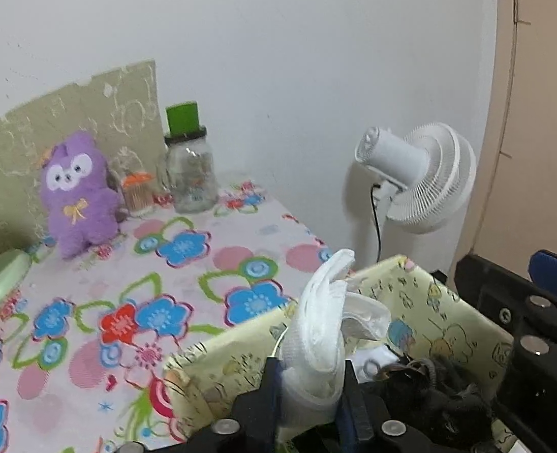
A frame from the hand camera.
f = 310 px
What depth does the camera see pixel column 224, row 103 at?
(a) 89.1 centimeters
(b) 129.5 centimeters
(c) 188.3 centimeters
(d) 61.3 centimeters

(d)

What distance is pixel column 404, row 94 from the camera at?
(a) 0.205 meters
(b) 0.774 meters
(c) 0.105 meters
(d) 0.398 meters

(b)

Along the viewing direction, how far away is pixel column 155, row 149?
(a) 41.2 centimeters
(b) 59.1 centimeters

(b)

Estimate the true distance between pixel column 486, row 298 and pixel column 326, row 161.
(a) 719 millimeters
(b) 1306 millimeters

(a)

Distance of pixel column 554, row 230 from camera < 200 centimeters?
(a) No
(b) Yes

(b)

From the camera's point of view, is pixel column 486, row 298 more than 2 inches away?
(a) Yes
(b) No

(a)

